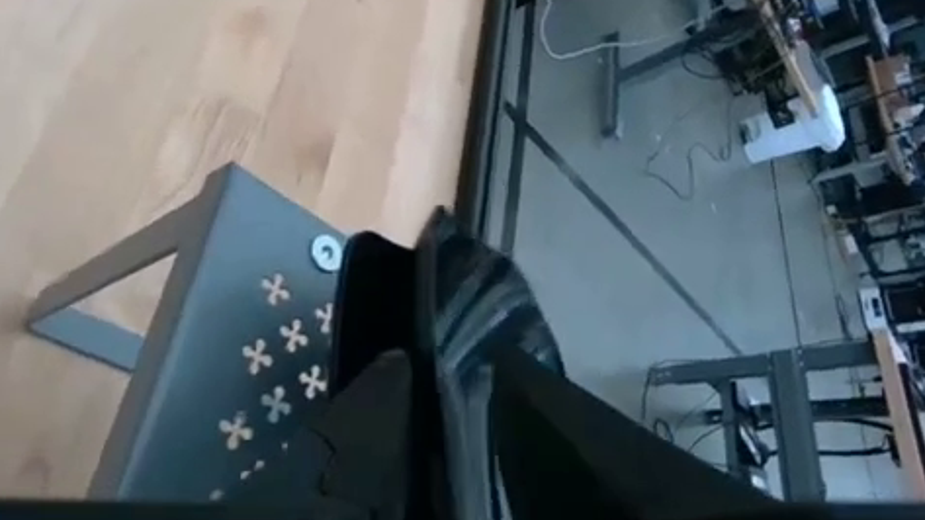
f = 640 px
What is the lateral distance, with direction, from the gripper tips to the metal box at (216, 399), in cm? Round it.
left by 4
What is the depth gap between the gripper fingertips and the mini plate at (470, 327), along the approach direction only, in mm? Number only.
6
